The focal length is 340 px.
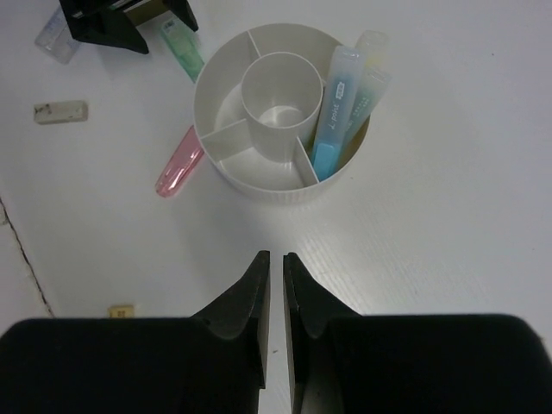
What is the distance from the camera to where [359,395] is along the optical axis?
3.6 centimetres

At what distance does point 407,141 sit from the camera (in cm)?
36.7

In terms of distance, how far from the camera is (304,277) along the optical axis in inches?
4.41

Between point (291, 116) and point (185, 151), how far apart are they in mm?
127

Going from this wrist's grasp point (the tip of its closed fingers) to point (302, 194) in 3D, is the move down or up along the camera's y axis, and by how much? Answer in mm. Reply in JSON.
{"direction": "up", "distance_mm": 36}

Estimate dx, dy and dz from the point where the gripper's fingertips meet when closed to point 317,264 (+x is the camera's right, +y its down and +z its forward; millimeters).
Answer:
(39, 33, 202)

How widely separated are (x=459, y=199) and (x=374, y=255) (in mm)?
109

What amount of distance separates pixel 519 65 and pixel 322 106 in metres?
0.28

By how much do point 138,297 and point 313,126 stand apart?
0.25 metres

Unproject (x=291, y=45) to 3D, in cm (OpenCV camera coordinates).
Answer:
(0.9, -15.1, 30.7)

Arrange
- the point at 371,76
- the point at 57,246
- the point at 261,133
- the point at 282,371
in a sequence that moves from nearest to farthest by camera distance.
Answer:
the point at 371,76, the point at 261,133, the point at 282,371, the point at 57,246

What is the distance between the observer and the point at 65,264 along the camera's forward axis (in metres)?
0.36

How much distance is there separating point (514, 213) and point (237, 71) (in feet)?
1.05

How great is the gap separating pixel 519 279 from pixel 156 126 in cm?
41.8

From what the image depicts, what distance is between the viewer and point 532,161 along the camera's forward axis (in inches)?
14.25

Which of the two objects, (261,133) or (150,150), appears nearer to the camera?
(261,133)

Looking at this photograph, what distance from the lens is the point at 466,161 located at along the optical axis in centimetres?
36.3

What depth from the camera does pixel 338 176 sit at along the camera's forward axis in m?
0.28

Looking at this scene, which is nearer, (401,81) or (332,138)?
(332,138)

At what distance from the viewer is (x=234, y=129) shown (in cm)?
28.9

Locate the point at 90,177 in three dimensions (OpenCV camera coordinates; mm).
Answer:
(-209, -37, 368)

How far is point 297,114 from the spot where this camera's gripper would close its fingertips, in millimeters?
184

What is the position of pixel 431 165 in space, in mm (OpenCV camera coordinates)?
(161, -50, 363)

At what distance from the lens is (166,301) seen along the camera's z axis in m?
0.35

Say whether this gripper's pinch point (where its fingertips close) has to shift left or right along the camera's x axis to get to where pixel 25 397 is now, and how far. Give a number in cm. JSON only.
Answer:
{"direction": "left", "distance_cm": 2.0}

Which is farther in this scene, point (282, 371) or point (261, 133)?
point (282, 371)

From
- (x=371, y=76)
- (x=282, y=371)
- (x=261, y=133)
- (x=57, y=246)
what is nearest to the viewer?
(x=371, y=76)
